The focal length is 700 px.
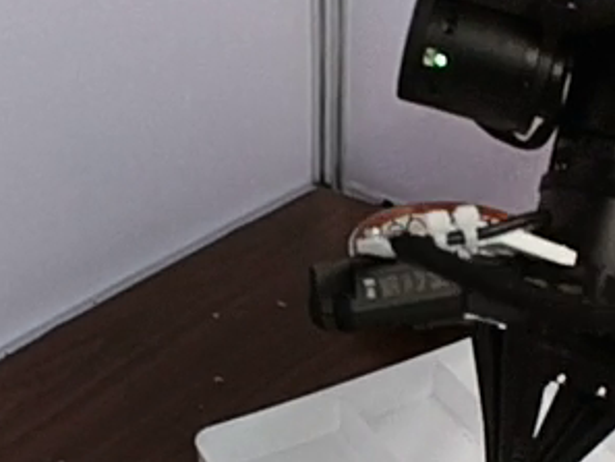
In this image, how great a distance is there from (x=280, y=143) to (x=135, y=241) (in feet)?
0.732

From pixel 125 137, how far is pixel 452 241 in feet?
1.517

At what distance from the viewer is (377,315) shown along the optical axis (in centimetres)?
23.5

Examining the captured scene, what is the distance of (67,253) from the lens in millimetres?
616

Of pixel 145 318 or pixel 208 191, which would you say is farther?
pixel 208 191

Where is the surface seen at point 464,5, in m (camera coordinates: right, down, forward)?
(0.063, -0.092, 0.269)

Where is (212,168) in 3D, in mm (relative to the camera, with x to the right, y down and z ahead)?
(-100, -66, 734)

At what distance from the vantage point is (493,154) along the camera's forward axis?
0.734m

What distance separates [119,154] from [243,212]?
7.66 inches

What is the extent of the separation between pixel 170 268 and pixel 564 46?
48.0cm

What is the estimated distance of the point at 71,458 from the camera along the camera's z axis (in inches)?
17.45

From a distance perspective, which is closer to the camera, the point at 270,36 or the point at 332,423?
the point at 332,423

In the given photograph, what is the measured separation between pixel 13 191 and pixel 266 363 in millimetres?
257

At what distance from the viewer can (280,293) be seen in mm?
628

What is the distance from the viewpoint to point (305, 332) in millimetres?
575

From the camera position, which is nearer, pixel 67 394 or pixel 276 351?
pixel 67 394

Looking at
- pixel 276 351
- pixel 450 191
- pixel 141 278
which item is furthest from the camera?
pixel 450 191

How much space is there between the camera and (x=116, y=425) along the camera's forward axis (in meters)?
0.474

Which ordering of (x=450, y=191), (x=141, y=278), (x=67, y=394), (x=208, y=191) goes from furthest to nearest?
(x=450, y=191) > (x=208, y=191) > (x=141, y=278) > (x=67, y=394)

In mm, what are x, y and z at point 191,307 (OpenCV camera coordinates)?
(-102, 67, 606)

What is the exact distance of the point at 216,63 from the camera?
69.9 centimetres

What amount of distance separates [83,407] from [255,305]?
0.182 m

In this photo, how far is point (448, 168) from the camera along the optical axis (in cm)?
78.1
